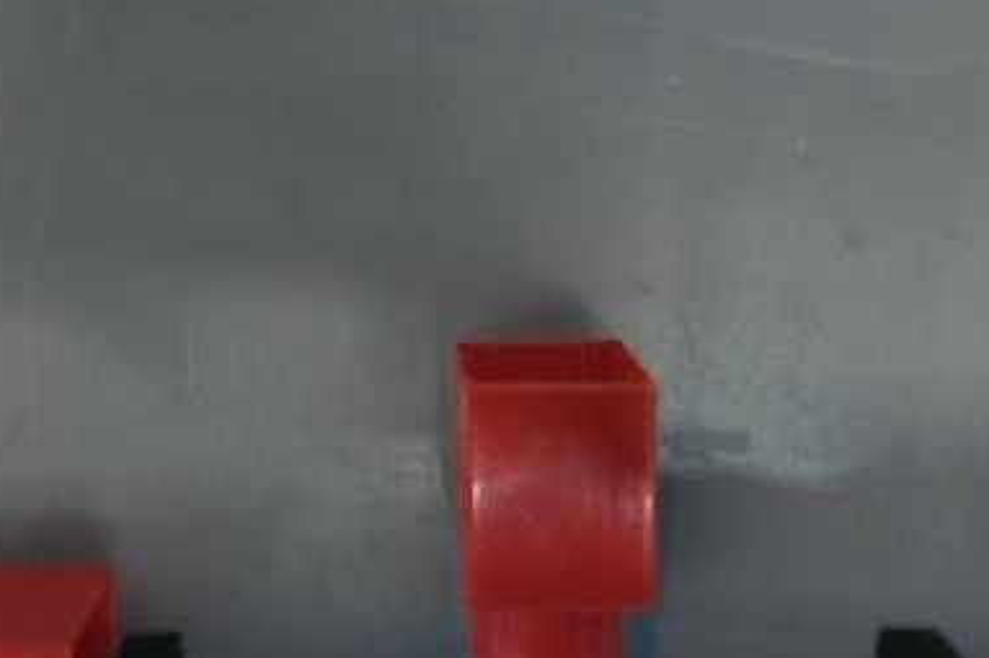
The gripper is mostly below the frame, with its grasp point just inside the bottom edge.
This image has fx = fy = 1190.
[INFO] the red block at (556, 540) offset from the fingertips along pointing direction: 2.8 centimeters
